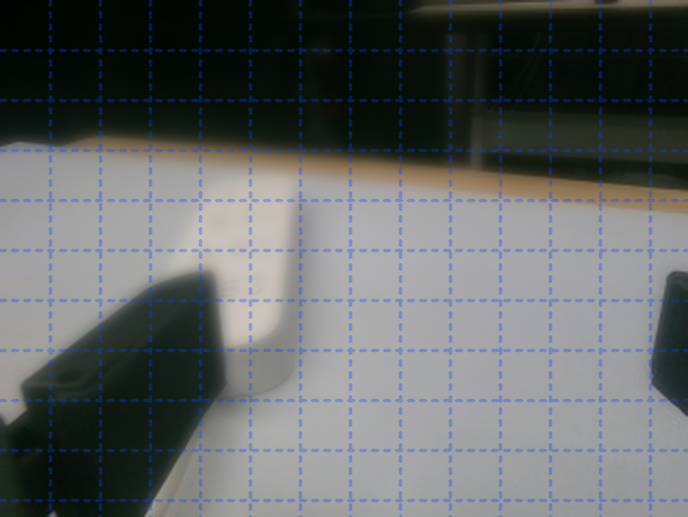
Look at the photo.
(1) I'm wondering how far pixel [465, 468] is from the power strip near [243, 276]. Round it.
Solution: 15 cm.
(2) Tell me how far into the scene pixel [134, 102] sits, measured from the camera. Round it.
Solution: 143 cm.
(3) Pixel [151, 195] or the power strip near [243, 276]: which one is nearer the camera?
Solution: The power strip near [243, 276].
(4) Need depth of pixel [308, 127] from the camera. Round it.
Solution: 209 cm.
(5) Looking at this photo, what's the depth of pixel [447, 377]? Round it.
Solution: 22 cm.
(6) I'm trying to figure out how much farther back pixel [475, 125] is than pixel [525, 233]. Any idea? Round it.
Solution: 140 cm.
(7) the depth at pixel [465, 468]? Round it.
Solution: 18 cm.
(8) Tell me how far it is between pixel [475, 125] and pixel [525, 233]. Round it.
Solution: 153 cm.
